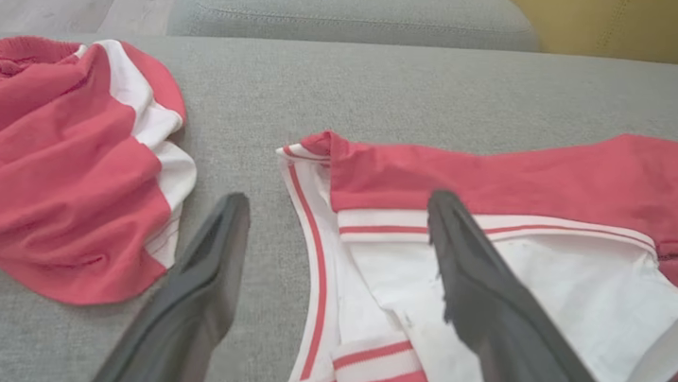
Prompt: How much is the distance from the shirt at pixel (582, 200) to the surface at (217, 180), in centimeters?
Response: 20.6 cm

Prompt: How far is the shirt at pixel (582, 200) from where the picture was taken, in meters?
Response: 0.257 m

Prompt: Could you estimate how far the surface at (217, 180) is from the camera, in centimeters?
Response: 26.8 cm

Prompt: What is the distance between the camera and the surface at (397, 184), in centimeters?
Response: 24.2 cm

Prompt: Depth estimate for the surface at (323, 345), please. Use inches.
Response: 8.0 in

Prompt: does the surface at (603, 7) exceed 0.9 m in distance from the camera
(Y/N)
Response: N

